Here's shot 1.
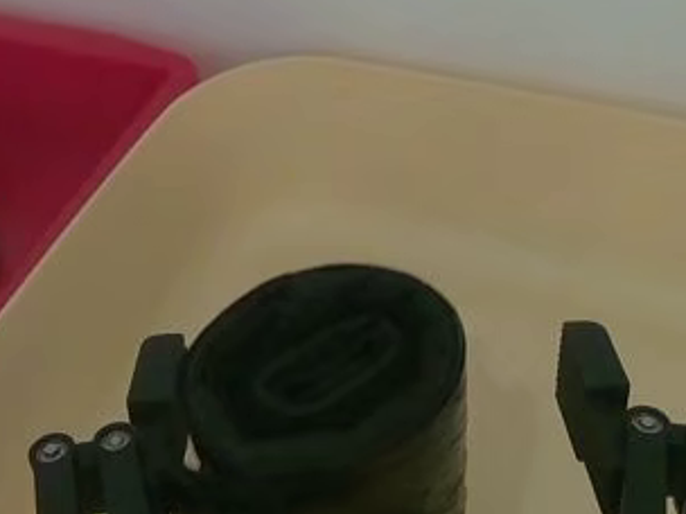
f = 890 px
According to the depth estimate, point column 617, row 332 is 33.1 cm from the camera.
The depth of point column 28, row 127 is 39.1 cm.
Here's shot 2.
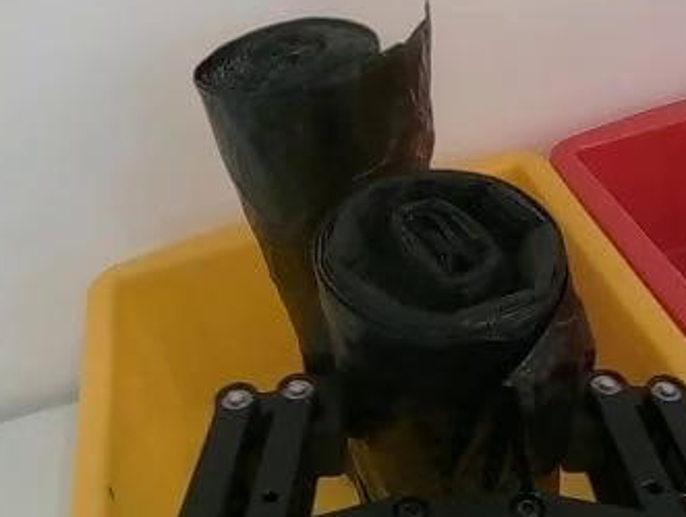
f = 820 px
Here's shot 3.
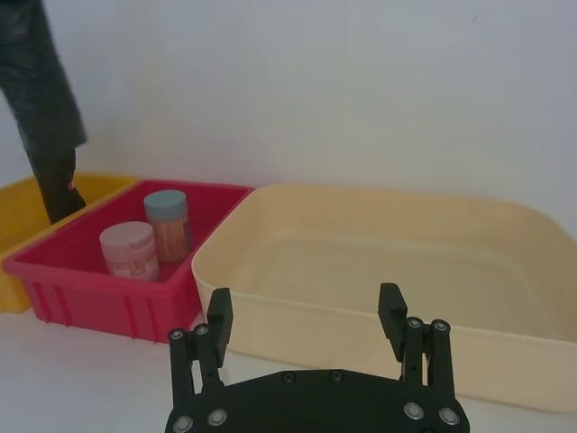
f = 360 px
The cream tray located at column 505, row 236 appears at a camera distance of 42.4 cm.
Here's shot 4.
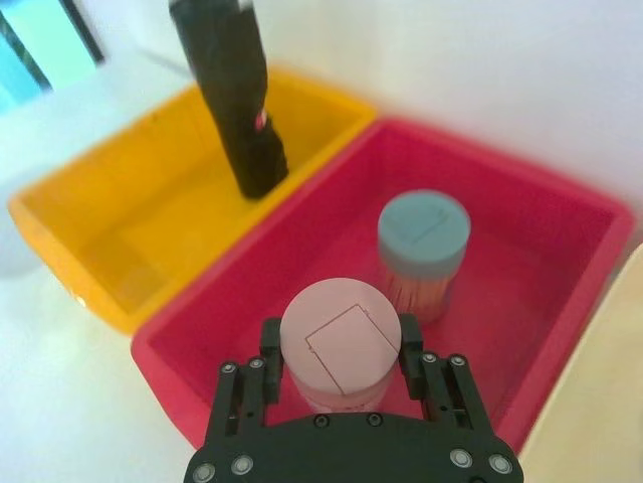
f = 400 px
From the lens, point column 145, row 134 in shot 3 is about 52.9 cm away.
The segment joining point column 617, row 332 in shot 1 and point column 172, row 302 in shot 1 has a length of 16.5 cm.
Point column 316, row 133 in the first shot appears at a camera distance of 34.4 cm.
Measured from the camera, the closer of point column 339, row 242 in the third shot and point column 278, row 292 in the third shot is point column 278, row 292 in the third shot.
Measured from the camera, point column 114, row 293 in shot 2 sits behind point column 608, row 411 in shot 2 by 18.6 cm.
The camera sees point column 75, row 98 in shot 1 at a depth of 36.8 cm.
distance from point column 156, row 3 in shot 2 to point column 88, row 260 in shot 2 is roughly 11.4 cm
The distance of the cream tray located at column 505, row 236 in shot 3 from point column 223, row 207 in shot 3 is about 36.5 cm.
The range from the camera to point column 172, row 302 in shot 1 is 33.9 cm.
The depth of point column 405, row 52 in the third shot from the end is 20.1 cm.
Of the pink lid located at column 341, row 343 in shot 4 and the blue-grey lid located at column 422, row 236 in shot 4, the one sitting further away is the blue-grey lid.
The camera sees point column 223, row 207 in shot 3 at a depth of 50.8 cm.
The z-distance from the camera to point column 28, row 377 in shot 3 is 29.6 cm.
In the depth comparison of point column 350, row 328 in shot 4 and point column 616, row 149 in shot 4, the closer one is point column 350, row 328 in shot 4.
